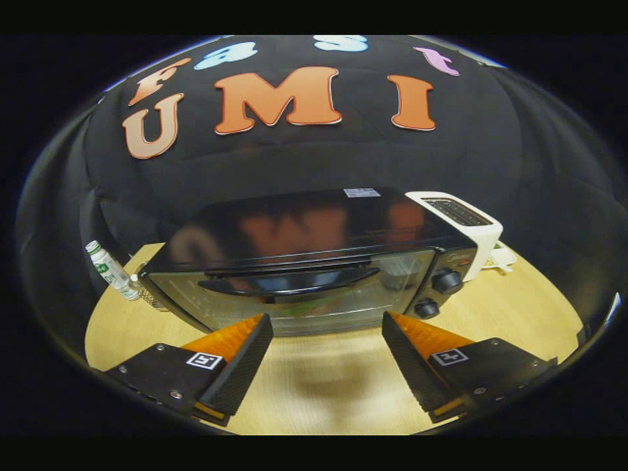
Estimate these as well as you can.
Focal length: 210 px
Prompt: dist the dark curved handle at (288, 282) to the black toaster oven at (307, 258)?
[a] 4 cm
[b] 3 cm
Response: b

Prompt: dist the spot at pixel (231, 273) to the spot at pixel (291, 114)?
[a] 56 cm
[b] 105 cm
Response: a

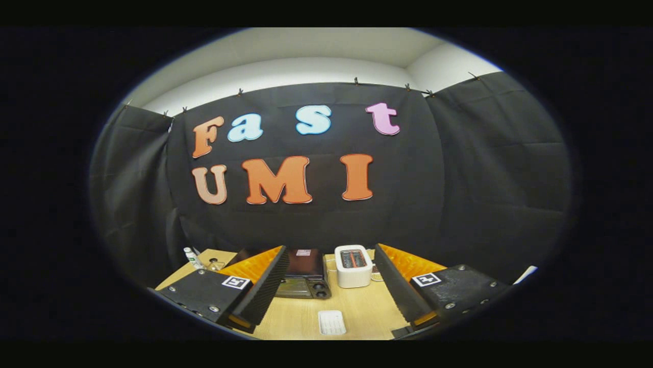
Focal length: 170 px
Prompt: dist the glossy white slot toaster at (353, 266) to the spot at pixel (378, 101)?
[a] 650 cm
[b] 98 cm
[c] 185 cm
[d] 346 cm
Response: b

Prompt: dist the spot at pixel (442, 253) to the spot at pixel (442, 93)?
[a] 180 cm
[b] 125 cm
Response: b

